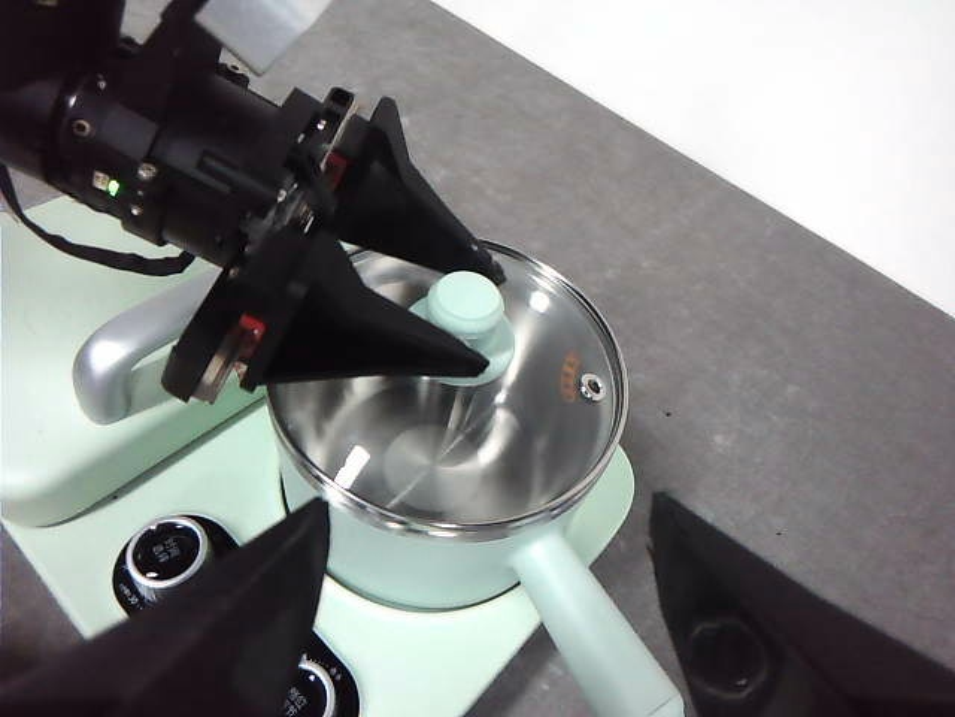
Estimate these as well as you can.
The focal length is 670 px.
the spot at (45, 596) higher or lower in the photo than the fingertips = lower
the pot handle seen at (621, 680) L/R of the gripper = right
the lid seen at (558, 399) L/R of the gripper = right
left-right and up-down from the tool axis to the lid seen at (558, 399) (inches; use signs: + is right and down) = 1.2, 2.3
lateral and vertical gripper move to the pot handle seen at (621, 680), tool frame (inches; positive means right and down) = 1.9, 5.0
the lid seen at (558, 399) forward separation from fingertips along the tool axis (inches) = 6.9
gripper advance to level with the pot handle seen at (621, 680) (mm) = 83
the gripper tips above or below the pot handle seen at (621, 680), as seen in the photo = above
